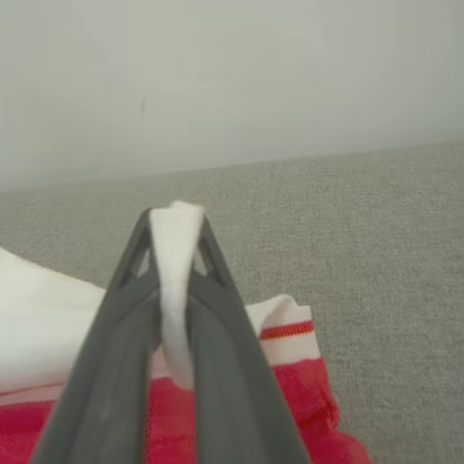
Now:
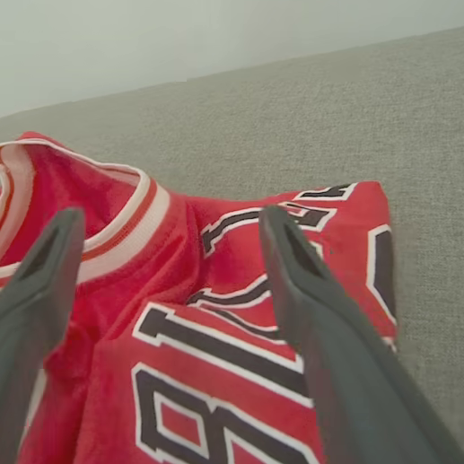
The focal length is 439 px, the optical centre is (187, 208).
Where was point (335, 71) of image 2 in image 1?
[44, 240]
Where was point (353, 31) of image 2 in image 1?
[121, 160]
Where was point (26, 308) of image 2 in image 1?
on the gripper
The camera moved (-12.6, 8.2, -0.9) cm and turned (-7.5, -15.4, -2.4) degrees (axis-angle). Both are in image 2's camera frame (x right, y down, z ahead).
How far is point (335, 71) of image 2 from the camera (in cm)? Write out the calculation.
Match in image 1: (44, 240)
Lens distortion: small
Corrected for the turn = (44, 240) rotated by (7.5, 15.4, 2.4) degrees = (167, 179)
Disparity in x = 167 - 335 = -168 px
Pixels from centre = 167 - 187 = -20 px
Depth = (focal length · move right - pixels from centre · move ahead) / disparity = (439 · (-12.6) - (-20) · (-0.9)) / (-168) = (-5531.4 - 18) / (-168) = -5549.4 / (-168) = 33.0 cm
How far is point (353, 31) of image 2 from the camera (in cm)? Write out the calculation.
Match in image 1: (121, 160)
Lens distortion: small
Corrected for the turn = (121, 160) rotated by (7.5, 15.4, 2.4) degrees = (243, 100)
Disparity in x = 243 - 353 = -110 px
Pixels from centre = 243 - 187 = 56 px
Depth = (focal length · move right - pixels from centre · move ahead) / disparity = (439 · (-12.6) - 56 · (-0.9)) / (-110) = (-5531.4 - (-50.4)) / (-110) = -5481 / (-110) = 49.8 cm
